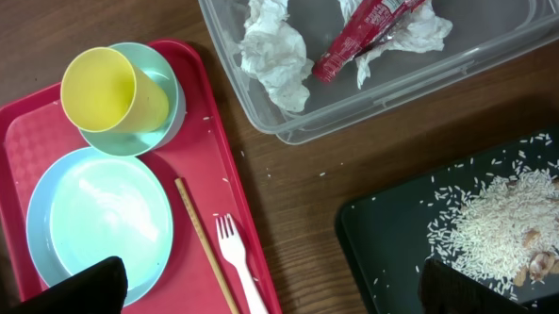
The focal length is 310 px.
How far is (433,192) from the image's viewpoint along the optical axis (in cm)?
30.9

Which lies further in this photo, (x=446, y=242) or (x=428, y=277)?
(x=446, y=242)

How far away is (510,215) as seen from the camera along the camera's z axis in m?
0.297

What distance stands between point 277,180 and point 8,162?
1.128 ft

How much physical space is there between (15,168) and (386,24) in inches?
18.29

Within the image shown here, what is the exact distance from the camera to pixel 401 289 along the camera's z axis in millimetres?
309

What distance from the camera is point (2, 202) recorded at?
361mm

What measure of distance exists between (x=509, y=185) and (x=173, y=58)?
1.241ft

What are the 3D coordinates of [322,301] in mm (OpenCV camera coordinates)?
(46, 152, 320)

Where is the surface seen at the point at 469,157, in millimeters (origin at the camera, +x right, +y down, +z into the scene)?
(189, 0, 306)

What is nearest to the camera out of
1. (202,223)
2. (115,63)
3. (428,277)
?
(428,277)

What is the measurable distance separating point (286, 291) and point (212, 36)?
0.261 m

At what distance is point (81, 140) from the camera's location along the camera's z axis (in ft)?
1.190

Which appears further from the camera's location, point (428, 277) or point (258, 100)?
point (258, 100)

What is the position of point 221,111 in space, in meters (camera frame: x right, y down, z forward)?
(-0.066, -0.051, 0.344)

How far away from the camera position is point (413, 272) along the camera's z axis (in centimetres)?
30.8

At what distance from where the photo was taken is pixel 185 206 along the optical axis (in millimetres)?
338

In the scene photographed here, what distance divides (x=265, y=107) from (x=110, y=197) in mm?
211

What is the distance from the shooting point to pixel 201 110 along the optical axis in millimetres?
345

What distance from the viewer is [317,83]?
1.060 feet

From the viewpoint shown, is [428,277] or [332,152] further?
[332,152]

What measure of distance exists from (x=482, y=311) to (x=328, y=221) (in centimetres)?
25.7

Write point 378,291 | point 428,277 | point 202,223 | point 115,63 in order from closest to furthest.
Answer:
point 428,277
point 115,63
point 378,291
point 202,223
